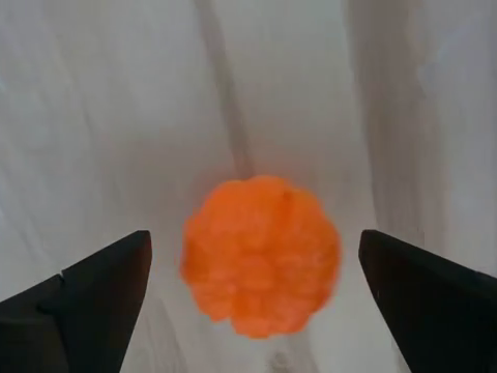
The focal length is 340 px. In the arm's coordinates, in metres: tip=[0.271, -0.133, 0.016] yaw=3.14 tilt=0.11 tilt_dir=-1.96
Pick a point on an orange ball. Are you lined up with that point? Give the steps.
Orange ball: pixel (261, 257)
Where the gripper would land: (259, 248)
Offset right in the image ≈ -0.001 m
Offset up in the image ≈ 0.005 m (as if seen from straight overhead; perspective puts the point's pixel below the landing spot)
Image right, in the arm's axes = (cos(yaw), sin(yaw)) = (cos(3.14), sin(3.14)) = (-1.000, 0.002)
Image up, in the arm's axes = (-sin(yaw), cos(yaw)) = (-0.002, -1.000)
Move = offset right · image right + offset up · image up = -0.001 · (-1.000, 0.002) + 0.005 · (-0.002, -1.000) = (0.001, -0.005) m
New position = tip + move = (0.271, -0.133) + (0.001, -0.005) = (0.272, -0.138) m
Length of the move = √(0.001² + (-0.005)²) = 0.005 m
Lined up (within 0.02 m)? 0.005 < 0.02, so yes
